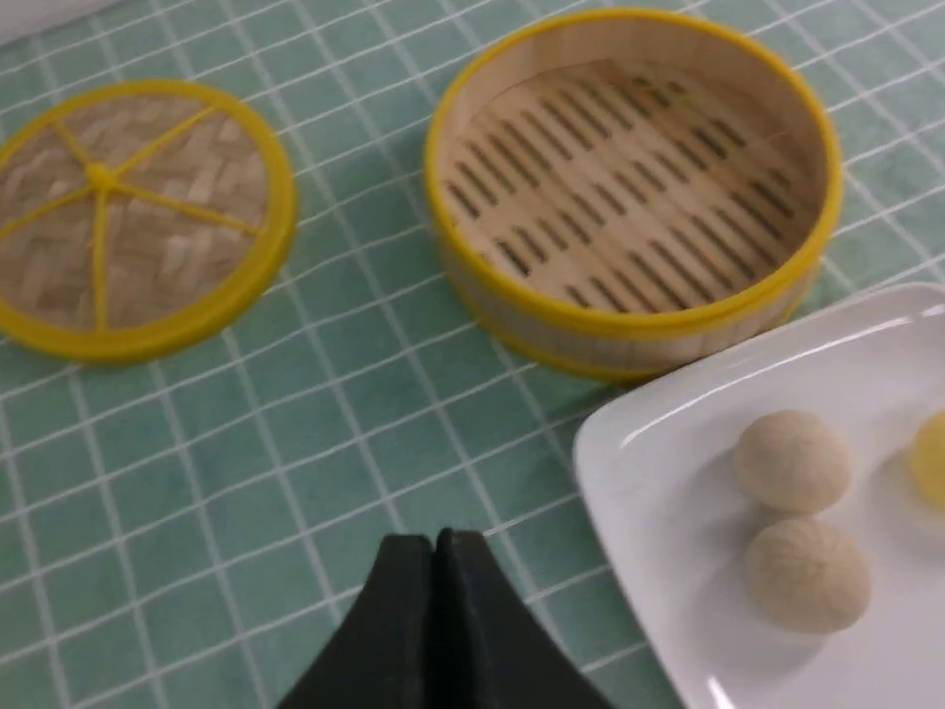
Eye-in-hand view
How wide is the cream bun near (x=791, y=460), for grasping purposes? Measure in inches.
I'd say 2.0 in.
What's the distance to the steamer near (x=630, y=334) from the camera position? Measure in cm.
The steamer near (x=630, y=334) sits about 44.4 cm away.
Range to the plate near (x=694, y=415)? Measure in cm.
Depth: 46.7 cm.
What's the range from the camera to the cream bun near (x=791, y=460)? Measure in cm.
I'd estimate 41.9 cm.
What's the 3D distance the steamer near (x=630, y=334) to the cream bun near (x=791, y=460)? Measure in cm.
About 9.5 cm.
